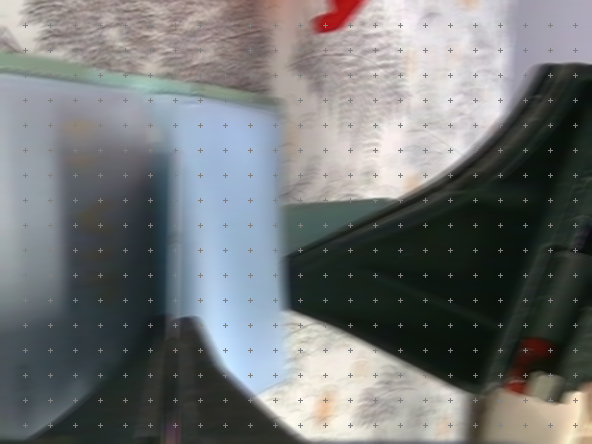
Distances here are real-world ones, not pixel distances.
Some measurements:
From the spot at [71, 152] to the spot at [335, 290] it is 11 centimeters.
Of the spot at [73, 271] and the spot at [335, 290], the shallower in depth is the spot at [73, 271].
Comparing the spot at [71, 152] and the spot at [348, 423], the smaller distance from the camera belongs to the spot at [71, 152].
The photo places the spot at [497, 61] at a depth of 68 centimeters.
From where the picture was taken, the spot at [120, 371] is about 10 centimeters away.
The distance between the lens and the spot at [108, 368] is 15 centimeters.
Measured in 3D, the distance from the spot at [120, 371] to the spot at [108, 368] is 5 centimeters.
